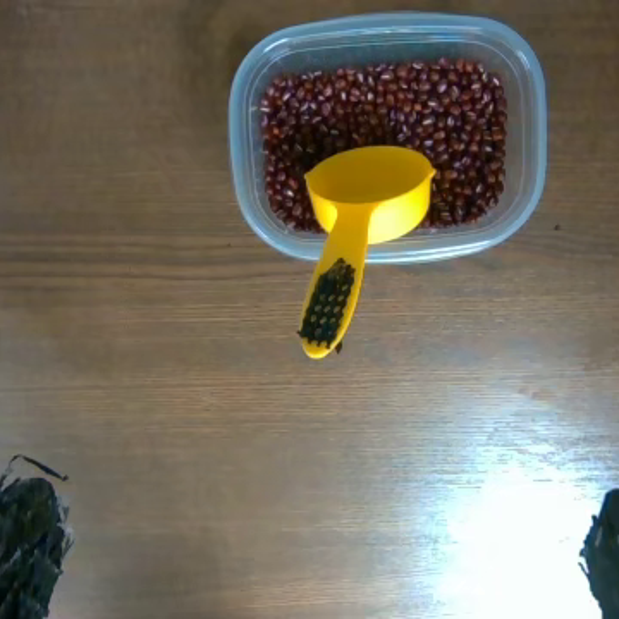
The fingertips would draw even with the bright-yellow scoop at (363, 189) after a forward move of 8.1 inches.
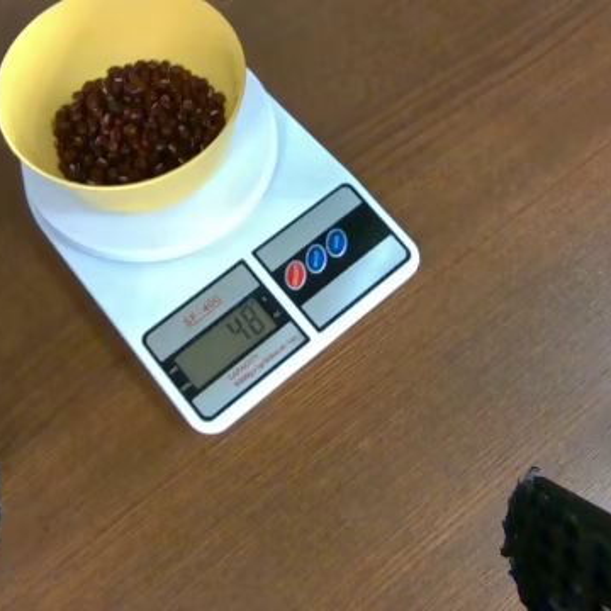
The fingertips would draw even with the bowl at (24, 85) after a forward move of 8.7 inches.
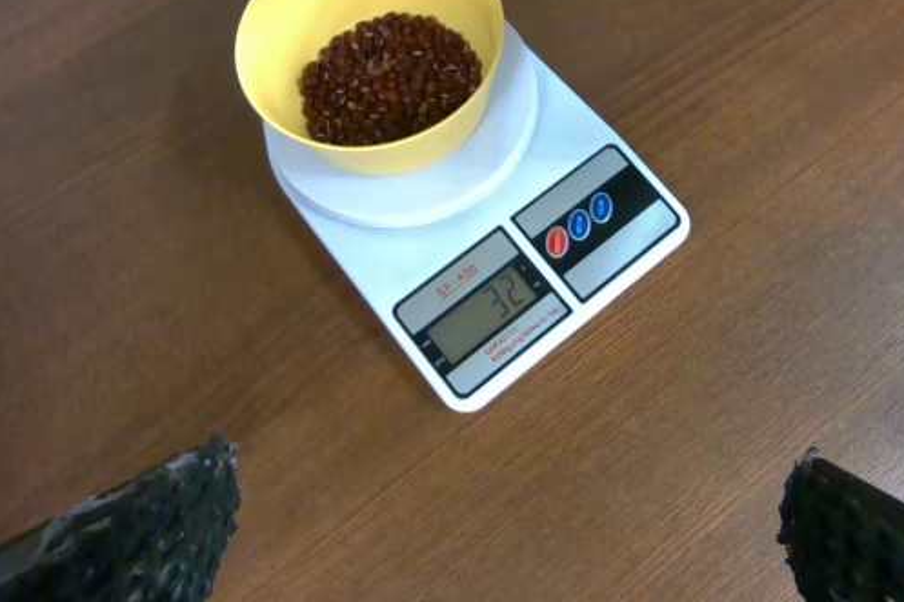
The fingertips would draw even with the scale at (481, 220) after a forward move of 8.1 inches.
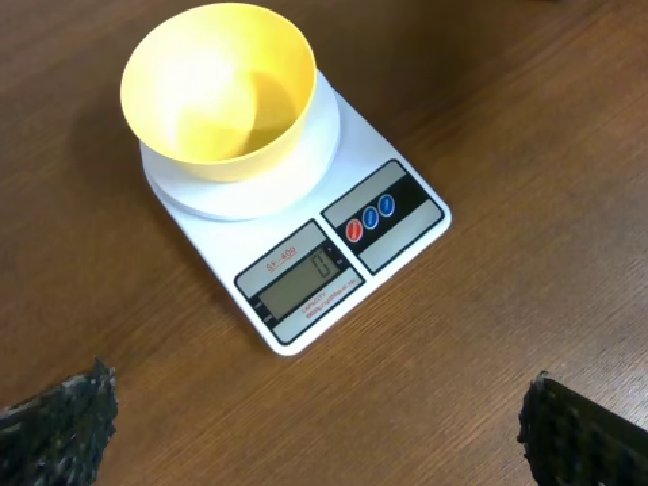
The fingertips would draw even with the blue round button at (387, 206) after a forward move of 8.4 inches.
